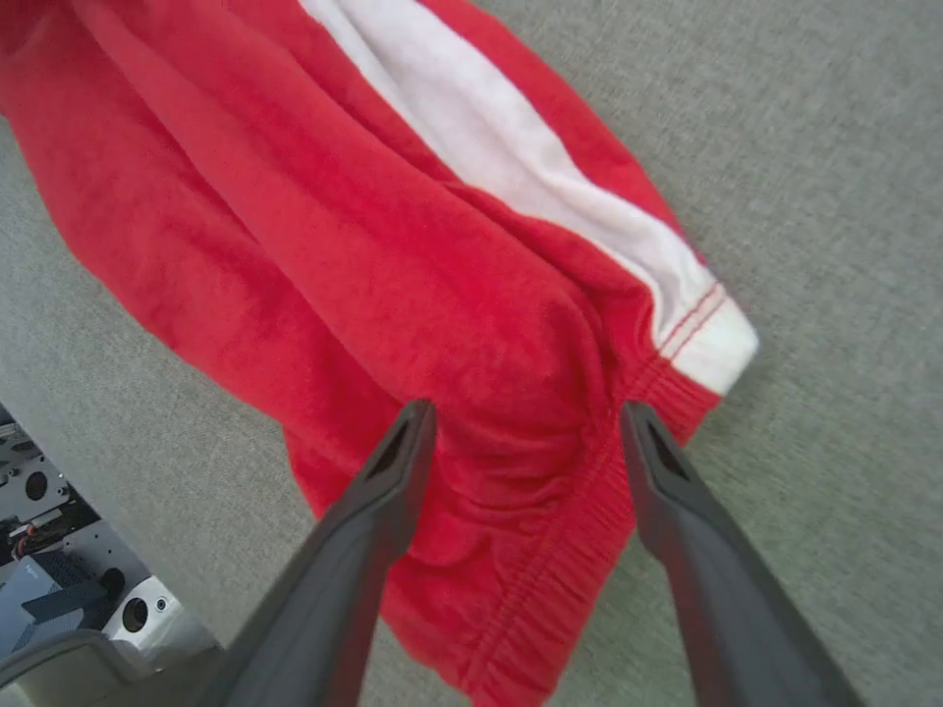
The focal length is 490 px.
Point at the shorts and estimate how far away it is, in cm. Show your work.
Location: (376, 256)
Edge pixels: (213, 379), (566, 83)
Apparent span = √((566 - 213)² + (379 - 83)²) = 461 px
Real span ≈ 12.9 cm
Distance from the camera = focal length · real span / apparent span = 490 · 12.9 / 461 = 13.7 cm
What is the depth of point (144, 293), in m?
0.145
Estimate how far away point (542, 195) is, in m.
0.121
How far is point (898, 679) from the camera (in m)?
0.118
